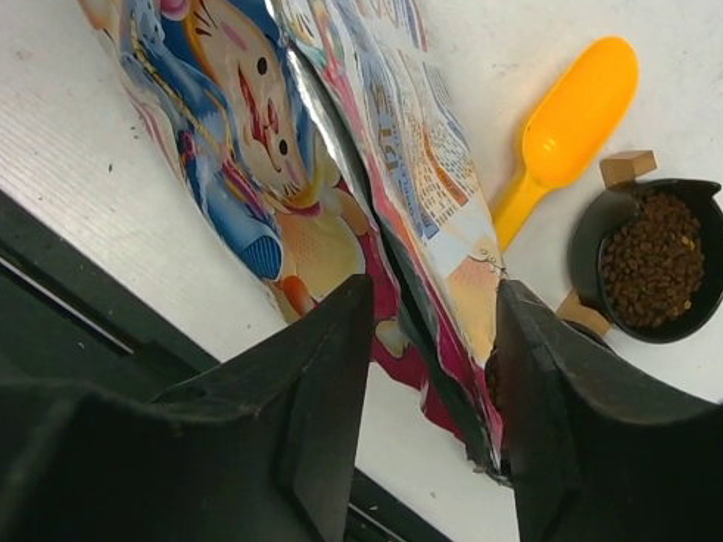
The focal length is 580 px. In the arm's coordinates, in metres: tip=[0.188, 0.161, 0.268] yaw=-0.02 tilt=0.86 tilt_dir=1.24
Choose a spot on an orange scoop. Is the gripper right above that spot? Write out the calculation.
Orange scoop: at (575, 134)
Where the gripper would land: (310, 219)
Offset right in the image ≈ 0.185 m
Offset up in the image ≈ 0.061 m
Image right, in the arm's axes = (cos(yaw), sin(yaw)) = (cos(-0.02), sin(-0.02)) = (1.000, -0.020)
Image up, in the arm's axes = (-sin(yaw), cos(yaw)) = (0.020, 1.000)
Move = offset right · image right + offset up · image up = 0.185 · (1.000, -0.020) + 0.061 · (0.020, 1.000) = (0.186, 0.057) m
Goal = tip + move = (0.188, 0.161) + (0.186, 0.057) = (0.374, 0.218) m
Distance to move = √(0.186² + 0.057²) = 0.195 m
Lined up (within 0.02 m)? 0.195 ≥ 0.02, so no
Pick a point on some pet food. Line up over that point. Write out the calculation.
Pet food: at (653, 259)
Where the gripper would land: (310, 219)
Offset right in the image ≈ 0.261 m
Offset up in the image ≈ -0.036 m
Image right, in the arm's axes = (cos(yaw), sin(yaw)) = (cos(-0.02), sin(-0.02)) = (1.000, -0.020)
Image up, in the arm's axes = (-sin(yaw), cos(yaw)) = (0.020, 1.000)
Move = offset right · image right + offset up · image up = 0.261 · (1.000, -0.020) + (-0.036) · (0.020, 1.000) = (0.260, -0.041) m
Goal = tip + move = (0.188, 0.161) + (0.260, -0.041) = (0.448, 0.120) m
Distance to move = √(0.260² + (-0.041)²) = 0.263 m
Lined up before moving (within 0.02 m)? 0.263 ≥ 0.02, so no
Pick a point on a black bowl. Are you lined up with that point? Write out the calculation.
Black bowl: at (585, 259)
Where the gripper would land: (310, 219)
Offset right in the image ≈ 0.200 m
Offset up in the image ≈ -0.033 m
Image right, in the arm's axes = (cos(yaw), sin(yaw)) = (cos(-0.02), sin(-0.02)) = (1.000, -0.020)
Image up, in the arm's axes = (-sin(yaw), cos(yaw)) = (0.020, 1.000)
Move = offset right · image right + offset up · image up = 0.200 · (1.000, -0.020) + (-0.033) · (0.020, 1.000) = (0.199, -0.037) m
Goal = tip + move = (0.188, 0.161) + (0.199, -0.037) = (0.387, 0.124) m
Distance to move = √(0.199² + (-0.037)²) = 0.202 m
Lined up (within 0.02 m)? 0.202 ≥ 0.02, so no
